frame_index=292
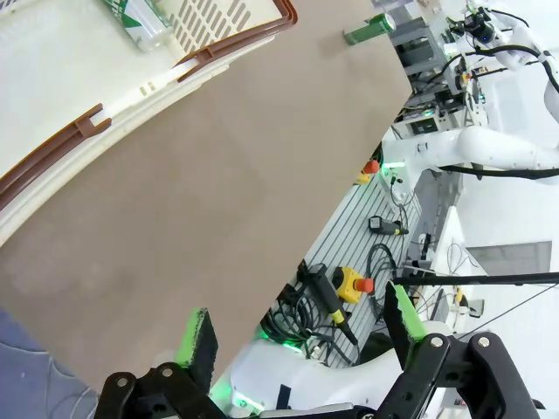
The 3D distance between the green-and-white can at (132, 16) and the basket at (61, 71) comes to 113 millimetres.
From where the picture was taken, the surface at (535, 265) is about 878 millimetres away.
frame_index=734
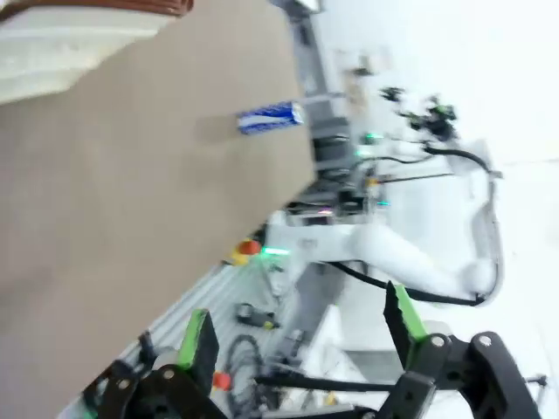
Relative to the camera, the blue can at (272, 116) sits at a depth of 623 millimetres.
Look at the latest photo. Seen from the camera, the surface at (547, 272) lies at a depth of 2856 millimetres.
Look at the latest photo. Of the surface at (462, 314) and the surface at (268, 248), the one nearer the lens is the surface at (268, 248).
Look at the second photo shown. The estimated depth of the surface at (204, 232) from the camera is 542 millimetres.
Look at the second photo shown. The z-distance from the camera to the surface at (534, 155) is 3055 millimetres.
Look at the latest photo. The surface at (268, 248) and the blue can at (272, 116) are 458 millimetres apart.
